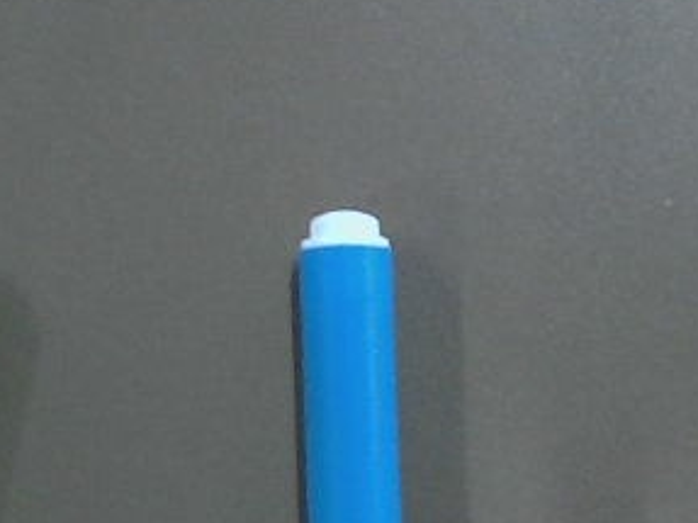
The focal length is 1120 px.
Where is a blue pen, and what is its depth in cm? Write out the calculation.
Position in the image: (349, 261)
Edge pixels: (310, 517), (400, 514)
Apparent size = √((400 - 310)² + (517 - 514)²) = 90 px
Actual size ≈ 1.5 cm
Distance from the camera = focal length × actual size / apparent size = 1120 × 1.5 / 90 = 18.7 cm
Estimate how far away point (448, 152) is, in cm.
20.3
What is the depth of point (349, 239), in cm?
19.0
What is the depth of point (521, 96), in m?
0.203
